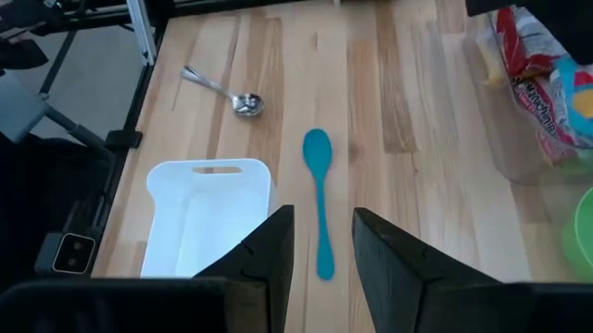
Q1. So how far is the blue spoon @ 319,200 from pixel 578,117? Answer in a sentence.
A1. It comes to 25.4 cm.

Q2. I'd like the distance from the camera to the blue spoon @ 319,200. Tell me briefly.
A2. About 35.9 cm from the camera.

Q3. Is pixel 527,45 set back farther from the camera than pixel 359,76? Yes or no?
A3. no

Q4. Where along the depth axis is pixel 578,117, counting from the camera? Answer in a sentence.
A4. It's 25.9 cm away.

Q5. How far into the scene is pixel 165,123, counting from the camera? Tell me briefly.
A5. About 45.2 cm.

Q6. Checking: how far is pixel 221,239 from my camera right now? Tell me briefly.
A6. 36.1 cm from the camera.

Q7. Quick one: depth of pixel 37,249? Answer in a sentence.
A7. I'd say 68.4 cm.

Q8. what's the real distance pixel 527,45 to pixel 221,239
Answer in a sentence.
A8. My estimate is 39.5 cm.

